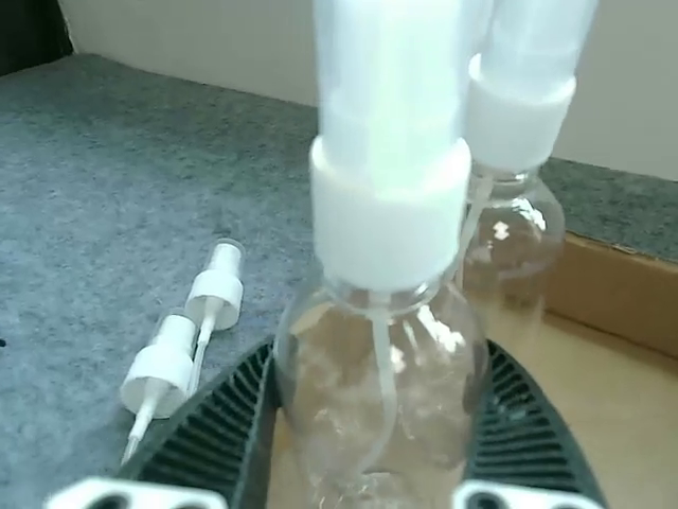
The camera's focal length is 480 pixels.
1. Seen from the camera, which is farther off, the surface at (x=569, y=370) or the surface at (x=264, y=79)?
the surface at (x=264, y=79)
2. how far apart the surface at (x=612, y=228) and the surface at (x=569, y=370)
~11.8 centimetres
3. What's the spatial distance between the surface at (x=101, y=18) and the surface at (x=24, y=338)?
~45.6 centimetres
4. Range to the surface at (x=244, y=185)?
~31.7 centimetres
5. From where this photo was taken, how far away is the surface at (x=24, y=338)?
~20.9 centimetres
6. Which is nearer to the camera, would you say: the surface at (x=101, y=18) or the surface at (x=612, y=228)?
the surface at (x=612, y=228)
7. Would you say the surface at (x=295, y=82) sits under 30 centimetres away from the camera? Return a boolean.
false
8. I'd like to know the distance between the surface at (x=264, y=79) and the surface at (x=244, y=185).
~18.2 centimetres
